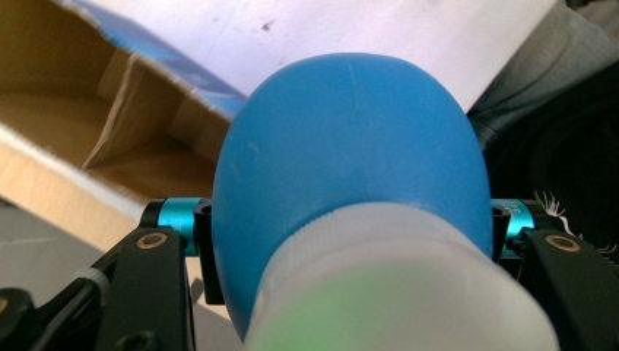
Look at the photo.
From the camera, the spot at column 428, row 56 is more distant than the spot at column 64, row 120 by 9.6cm.
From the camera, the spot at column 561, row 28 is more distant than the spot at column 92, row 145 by 17.2cm.
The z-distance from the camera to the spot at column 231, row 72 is 37.9cm.
